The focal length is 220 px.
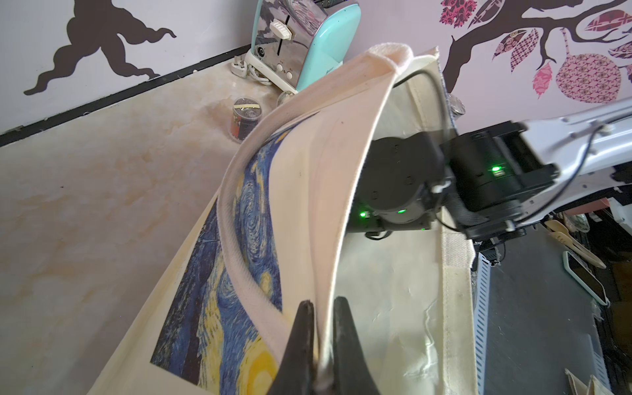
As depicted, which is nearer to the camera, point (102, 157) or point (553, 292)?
point (102, 157)

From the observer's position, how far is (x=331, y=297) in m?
0.080

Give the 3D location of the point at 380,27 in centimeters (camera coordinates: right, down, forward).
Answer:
(19.4, -47.0, 68.1)

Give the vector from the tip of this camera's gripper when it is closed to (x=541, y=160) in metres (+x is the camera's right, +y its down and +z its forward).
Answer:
(0.152, -0.069, 0.054)

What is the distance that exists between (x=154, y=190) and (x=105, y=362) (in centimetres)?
21.1

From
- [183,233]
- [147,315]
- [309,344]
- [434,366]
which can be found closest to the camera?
[309,344]

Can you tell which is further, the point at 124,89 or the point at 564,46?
the point at 564,46

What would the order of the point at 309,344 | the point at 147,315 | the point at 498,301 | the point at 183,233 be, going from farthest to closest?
the point at 498,301 → the point at 183,233 → the point at 147,315 → the point at 309,344

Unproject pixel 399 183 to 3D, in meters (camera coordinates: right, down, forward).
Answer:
(0.060, -0.004, 0.162)

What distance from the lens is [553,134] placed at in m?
0.165

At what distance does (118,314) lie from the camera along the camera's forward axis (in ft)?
0.889

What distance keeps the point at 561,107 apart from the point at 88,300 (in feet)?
3.365

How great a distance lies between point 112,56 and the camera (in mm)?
386

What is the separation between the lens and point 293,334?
0.074 m

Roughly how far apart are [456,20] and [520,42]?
162 mm

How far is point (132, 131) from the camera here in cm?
38.0

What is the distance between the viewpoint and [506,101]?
0.628 m

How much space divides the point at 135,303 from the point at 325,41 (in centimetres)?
54.5

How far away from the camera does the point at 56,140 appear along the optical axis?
33.2cm

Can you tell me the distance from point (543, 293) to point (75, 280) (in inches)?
37.91

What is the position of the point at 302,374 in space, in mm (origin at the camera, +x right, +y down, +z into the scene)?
(-4, 46, 59)

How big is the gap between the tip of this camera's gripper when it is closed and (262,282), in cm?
5.6

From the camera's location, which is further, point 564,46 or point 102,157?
point 564,46

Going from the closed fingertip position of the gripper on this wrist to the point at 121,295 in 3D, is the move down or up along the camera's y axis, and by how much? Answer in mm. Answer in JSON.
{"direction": "down", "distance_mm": 76}

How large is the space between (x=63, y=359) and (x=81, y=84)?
15.09 inches

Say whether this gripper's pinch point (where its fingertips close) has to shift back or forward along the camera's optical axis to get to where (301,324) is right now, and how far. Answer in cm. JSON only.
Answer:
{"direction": "back", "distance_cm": 1.8}

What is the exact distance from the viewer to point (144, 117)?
0.400 meters
